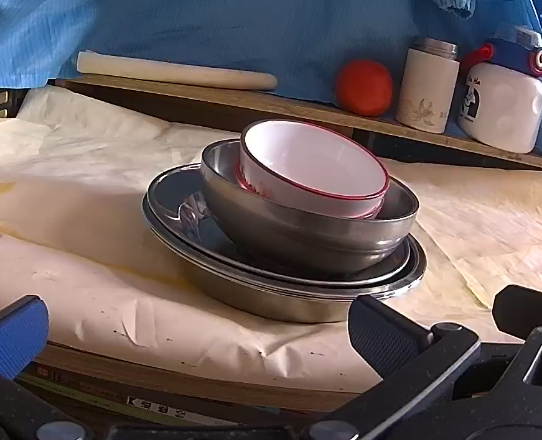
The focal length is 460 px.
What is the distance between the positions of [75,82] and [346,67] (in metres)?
0.321

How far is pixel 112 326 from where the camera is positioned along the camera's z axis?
16.8cm

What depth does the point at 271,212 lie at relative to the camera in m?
0.216

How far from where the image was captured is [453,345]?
9.2cm

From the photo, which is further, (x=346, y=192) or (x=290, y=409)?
(x=346, y=192)

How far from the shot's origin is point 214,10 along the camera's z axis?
0.522m

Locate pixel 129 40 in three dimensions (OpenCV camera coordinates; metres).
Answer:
(-0.164, -0.213, 0.503)

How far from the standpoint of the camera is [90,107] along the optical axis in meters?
0.486

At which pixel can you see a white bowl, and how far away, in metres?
(315, 163), 0.275 metres

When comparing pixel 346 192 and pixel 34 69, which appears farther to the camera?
pixel 34 69

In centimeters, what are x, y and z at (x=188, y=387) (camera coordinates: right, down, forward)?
(-3.0, 6.6, 17.1)

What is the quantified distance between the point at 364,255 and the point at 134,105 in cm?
38.0

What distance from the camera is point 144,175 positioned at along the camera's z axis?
1.266 feet

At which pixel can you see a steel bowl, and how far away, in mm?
(308,215), 217 mm

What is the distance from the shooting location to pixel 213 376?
6.76 inches

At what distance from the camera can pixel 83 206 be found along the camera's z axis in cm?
27.8

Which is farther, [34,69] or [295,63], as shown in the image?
[295,63]

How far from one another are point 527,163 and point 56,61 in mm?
593

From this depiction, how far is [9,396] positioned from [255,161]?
0.188m
